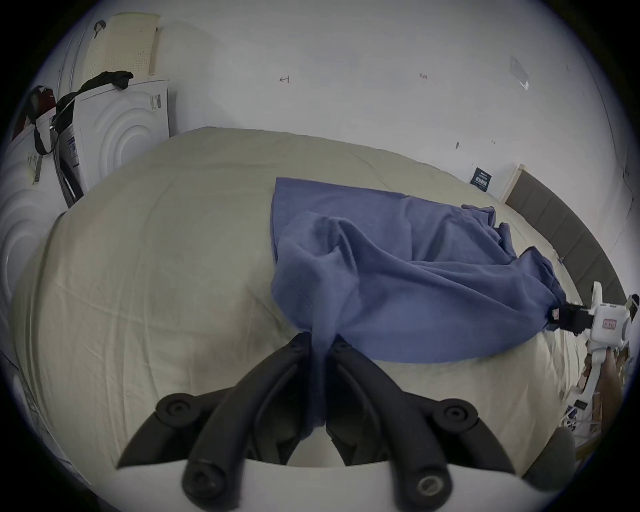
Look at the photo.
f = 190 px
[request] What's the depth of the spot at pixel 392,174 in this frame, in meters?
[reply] It's about 0.481 m away.
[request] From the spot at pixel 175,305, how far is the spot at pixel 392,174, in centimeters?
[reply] Close to 55.6 cm.
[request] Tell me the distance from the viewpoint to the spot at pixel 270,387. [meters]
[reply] Roughly 0.061 m from the viewpoint.
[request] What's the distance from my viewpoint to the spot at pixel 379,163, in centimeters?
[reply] Approximately 54.0 cm.
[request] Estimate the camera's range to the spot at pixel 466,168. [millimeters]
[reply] Looks like 858 mm.
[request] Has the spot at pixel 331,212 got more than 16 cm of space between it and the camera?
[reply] yes
